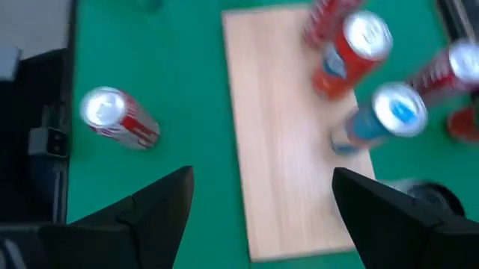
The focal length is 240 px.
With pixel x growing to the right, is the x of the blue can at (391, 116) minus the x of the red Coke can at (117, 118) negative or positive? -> Positive
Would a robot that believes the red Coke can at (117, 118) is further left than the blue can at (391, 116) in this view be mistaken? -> No
